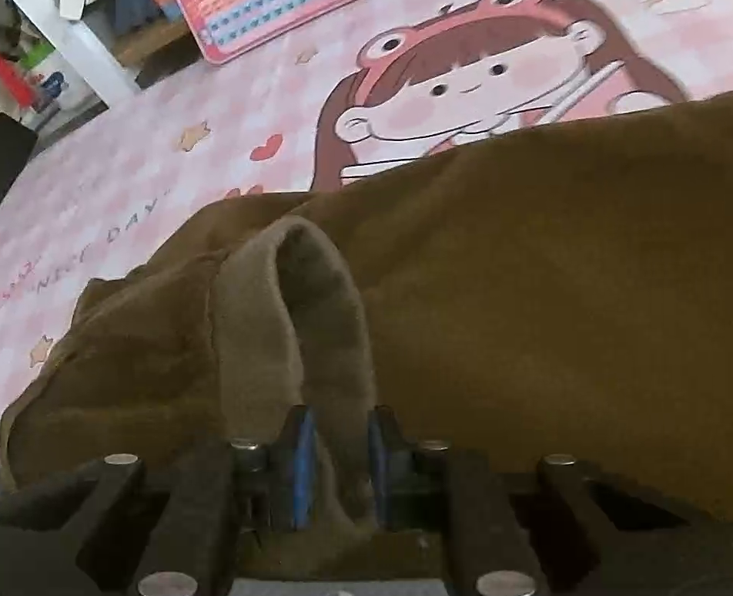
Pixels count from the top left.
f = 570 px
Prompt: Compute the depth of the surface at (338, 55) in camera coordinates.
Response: Estimated at 40.0 cm.

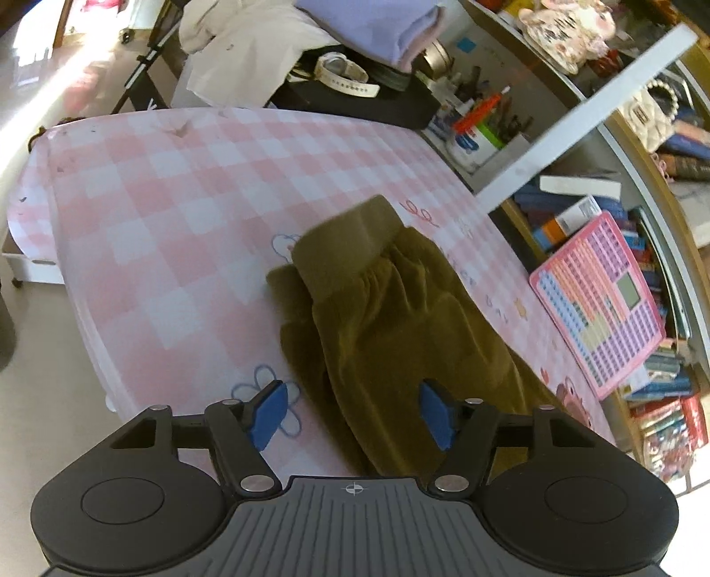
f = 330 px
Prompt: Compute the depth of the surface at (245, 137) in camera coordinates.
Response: Estimated at 24.9 cm.

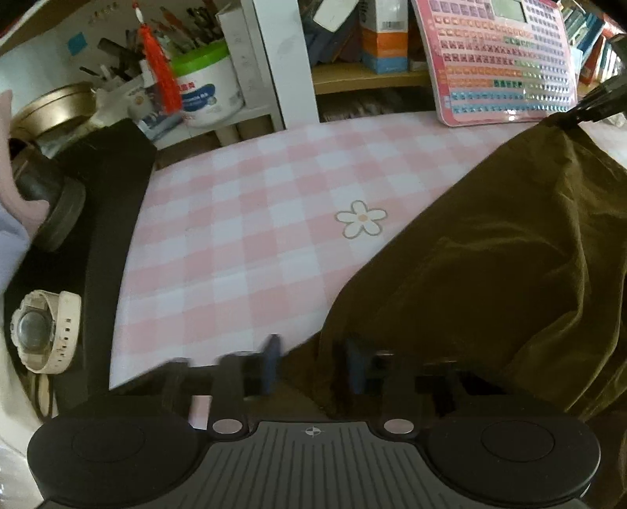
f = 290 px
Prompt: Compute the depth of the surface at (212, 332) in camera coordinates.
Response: Estimated at 18.7 cm.

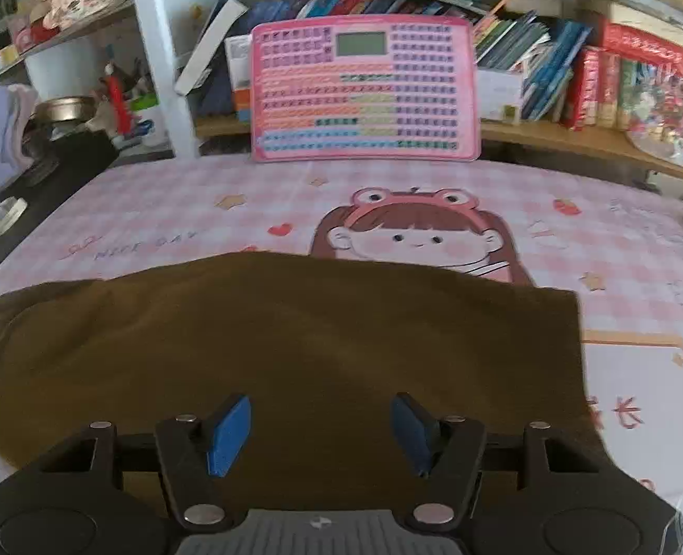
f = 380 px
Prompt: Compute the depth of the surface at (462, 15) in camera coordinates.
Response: Estimated at 46.6 cm.

